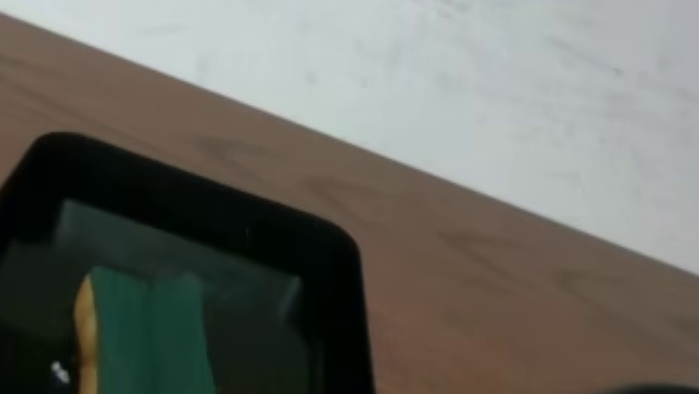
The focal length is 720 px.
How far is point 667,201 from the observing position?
0.694 meters

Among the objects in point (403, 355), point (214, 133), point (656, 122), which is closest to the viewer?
point (403, 355)

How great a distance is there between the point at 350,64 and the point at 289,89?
56mm

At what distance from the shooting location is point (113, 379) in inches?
10.64

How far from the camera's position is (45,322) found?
313 millimetres

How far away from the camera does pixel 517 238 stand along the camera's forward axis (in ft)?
2.002

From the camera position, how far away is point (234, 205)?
40.0cm

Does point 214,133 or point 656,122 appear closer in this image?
point 214,133

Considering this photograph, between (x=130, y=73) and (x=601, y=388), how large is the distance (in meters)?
0.419

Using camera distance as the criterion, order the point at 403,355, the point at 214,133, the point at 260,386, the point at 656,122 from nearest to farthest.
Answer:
the point at 260,386, the point at 403,355, the point at 214,133, the point at 656,122

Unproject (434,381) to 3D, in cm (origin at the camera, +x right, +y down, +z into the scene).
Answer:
(4.4, 10.1, 40.3)

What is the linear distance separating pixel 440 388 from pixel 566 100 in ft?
1.080

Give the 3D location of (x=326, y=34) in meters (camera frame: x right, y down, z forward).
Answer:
(-0.022, -0.135, 0.598)

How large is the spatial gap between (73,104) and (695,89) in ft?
1.658

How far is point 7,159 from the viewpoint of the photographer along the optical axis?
40.8cm

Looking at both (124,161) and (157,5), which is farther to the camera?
(157,5)

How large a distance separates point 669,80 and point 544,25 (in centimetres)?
11.9

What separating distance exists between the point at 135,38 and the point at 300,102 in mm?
153

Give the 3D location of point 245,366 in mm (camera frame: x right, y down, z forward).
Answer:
(-52, 83, 346)

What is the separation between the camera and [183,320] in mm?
312

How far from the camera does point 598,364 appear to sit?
0.492 m

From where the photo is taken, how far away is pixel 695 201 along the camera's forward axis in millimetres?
697

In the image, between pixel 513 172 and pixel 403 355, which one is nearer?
pixel 403 355
